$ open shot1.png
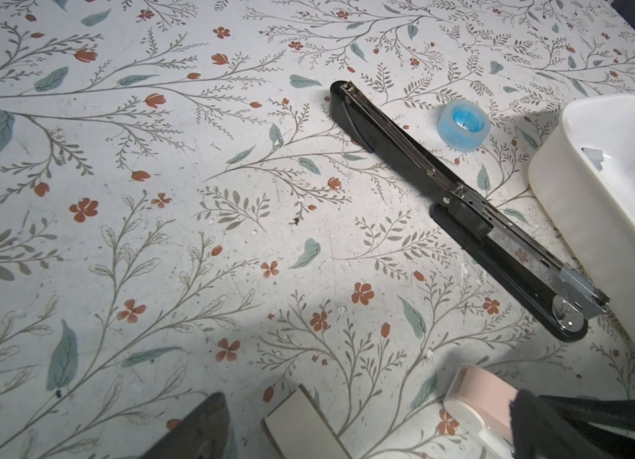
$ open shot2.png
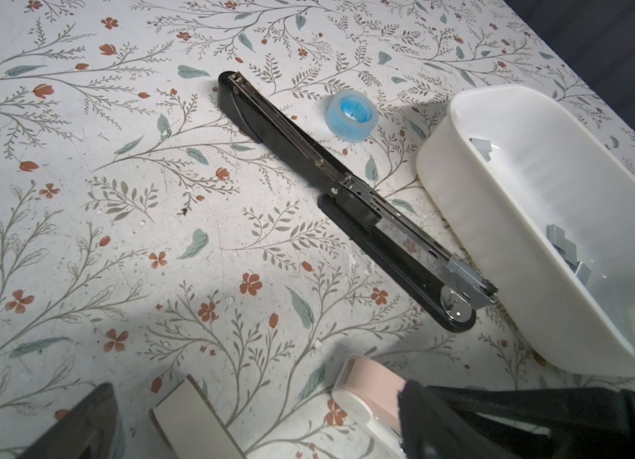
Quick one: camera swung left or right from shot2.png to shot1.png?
left
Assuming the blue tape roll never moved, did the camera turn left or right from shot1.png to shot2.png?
right
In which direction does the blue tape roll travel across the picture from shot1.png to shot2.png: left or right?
left
